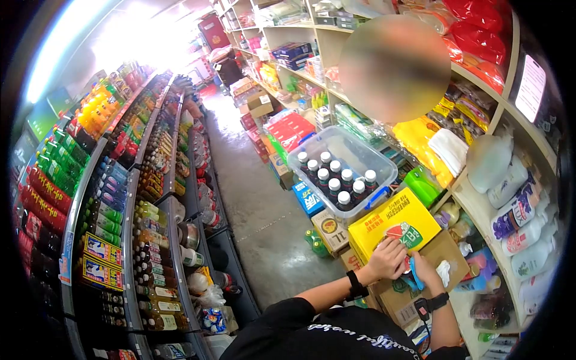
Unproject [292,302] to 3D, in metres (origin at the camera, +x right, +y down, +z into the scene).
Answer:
(0.007, 0.320, 0.404)

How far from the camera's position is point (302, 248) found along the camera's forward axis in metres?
1.48

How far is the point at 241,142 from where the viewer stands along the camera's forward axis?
7.670 ft

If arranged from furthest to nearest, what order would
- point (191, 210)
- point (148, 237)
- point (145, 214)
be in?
point (191, 210)
point (145, 214)
point (148, 237)

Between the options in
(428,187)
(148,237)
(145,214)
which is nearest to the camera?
(428,187)

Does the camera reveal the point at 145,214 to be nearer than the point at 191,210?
Yes

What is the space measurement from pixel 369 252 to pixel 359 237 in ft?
0.20

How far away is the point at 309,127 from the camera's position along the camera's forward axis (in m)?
1.08

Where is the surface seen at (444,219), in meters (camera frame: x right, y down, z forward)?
(0.592, 0.154, 0.509)

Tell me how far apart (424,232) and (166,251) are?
1156 mm

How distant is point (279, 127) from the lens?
1153mm

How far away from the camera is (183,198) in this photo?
4.654 feet

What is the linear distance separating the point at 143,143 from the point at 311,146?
3.617ft

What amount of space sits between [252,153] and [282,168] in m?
1.09

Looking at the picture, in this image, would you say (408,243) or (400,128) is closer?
(408,243)

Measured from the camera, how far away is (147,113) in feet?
3.82

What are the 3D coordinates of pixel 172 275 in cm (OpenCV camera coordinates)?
(-58.9, 47.7, 68.9)

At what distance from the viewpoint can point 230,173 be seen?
2.09 metres

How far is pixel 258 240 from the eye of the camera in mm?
1592

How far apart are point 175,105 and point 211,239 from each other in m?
1.65

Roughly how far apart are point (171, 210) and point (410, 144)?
50.91 inches

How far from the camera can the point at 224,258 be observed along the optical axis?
1411mm

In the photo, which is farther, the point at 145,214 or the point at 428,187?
the point at 145,214
